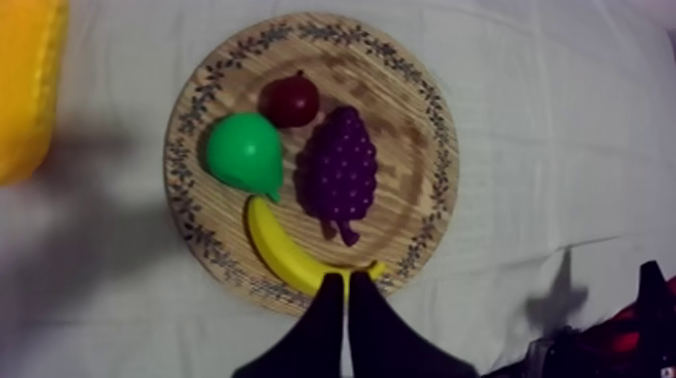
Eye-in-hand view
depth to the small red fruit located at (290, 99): 0.352 metres
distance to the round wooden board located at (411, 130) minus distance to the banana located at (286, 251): 0.086 metres
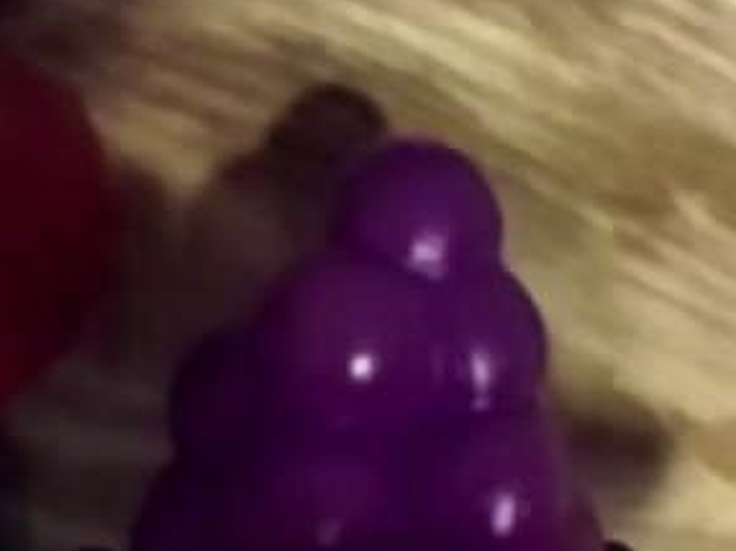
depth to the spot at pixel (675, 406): 0.162 metres
